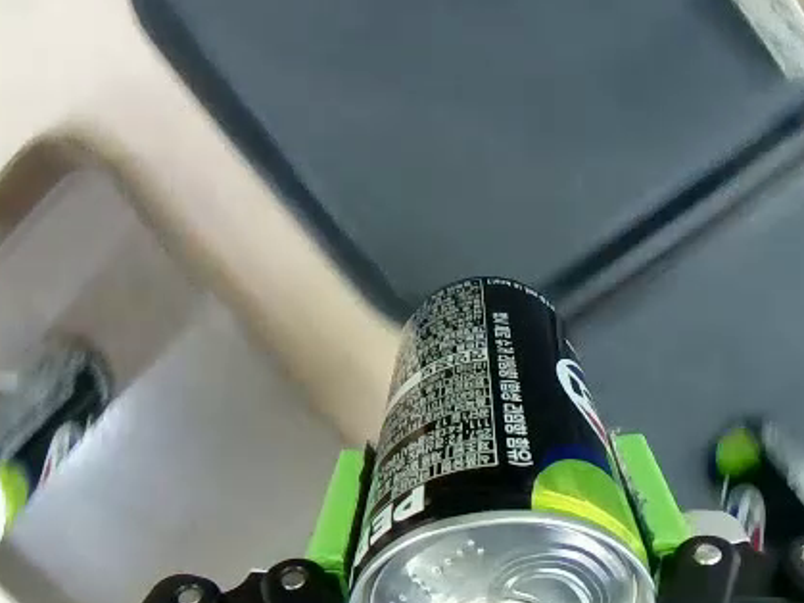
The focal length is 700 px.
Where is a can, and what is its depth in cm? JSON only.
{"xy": [503, 590], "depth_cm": 9.8}
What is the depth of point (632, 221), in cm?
30.8
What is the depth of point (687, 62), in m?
0.28
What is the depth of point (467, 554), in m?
0.10
